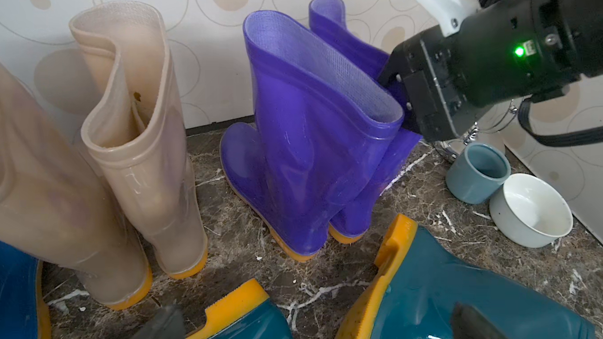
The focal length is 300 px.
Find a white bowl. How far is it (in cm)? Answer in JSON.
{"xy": [529, 199], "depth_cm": 52.5}
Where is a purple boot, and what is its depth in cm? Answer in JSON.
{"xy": [299, 165], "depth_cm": 27.7}
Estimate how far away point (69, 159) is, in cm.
25.5
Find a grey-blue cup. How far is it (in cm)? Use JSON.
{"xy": [481, 182], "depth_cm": 47.1}
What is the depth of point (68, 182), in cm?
22.6
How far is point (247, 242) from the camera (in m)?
0.424
